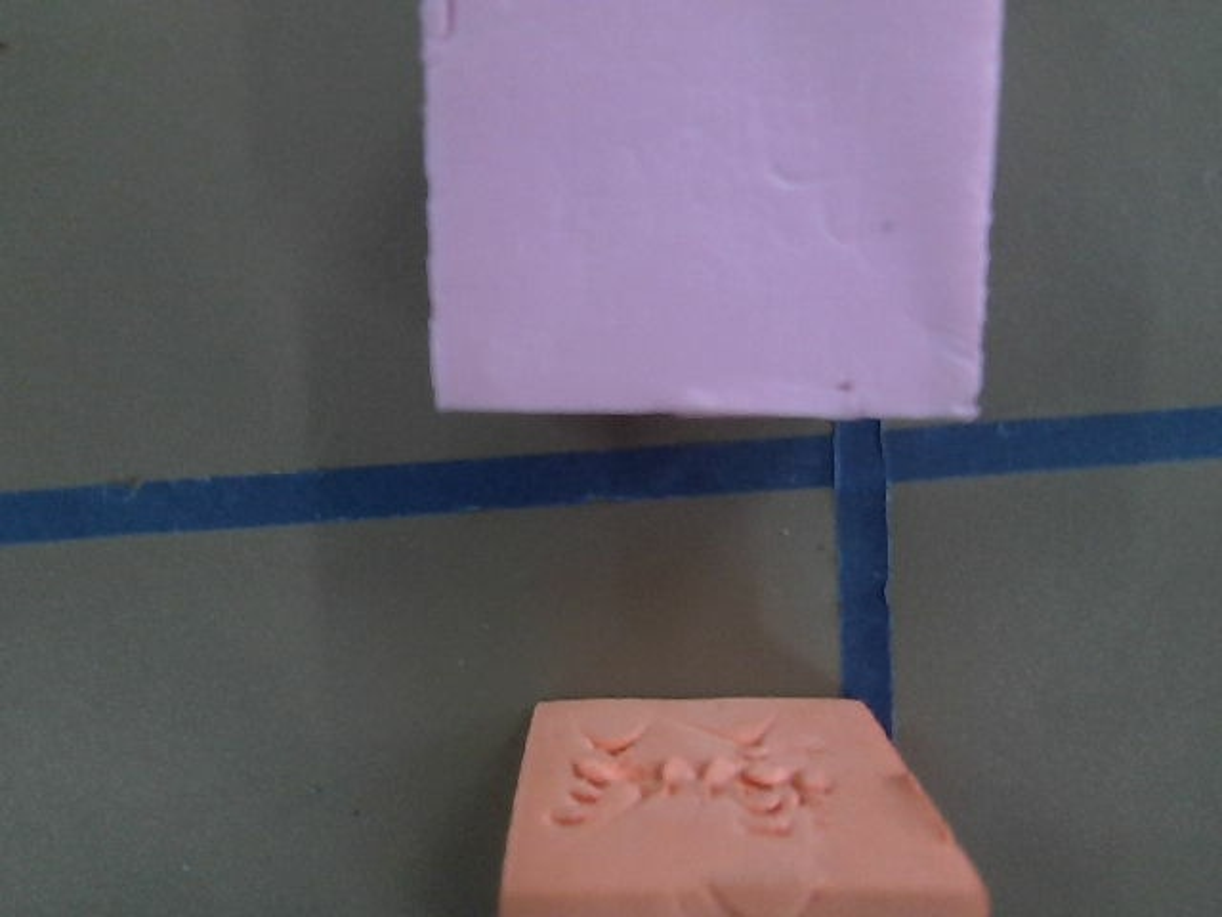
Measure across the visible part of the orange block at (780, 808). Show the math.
Real size ≈ 6.1 cm
Edge pixels: (514, 808), (934, 808)
Size in pixels = 934 - 514 = 420 px
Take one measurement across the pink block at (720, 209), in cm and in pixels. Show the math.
Real size ≈ 6.2 cm
Edge pixels: (430, 209), (990, 209)
Size in pixels = 990 - 430 = 560 px
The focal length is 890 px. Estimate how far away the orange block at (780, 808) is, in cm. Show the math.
Depth = focal length * real size / size in pixels = 890 * 6.1 / 420 = 12.9 cm
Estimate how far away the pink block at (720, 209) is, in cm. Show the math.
Depth = focal length * real size / size in pixels = 890 * 6.2 / 560 = 9.9 cm
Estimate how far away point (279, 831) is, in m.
0.170
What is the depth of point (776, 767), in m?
0.137
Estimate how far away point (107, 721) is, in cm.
16.6
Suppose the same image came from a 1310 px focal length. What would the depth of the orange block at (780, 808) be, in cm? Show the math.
Depth = focal length * real size / size in pixels = 1310 * 6.1 / 420 = 19.0 cm
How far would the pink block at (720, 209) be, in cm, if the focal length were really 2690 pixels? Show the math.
Depth = focal length * real size / size in pixels = 2690 * 6.2 / 560 = 29.8 cm
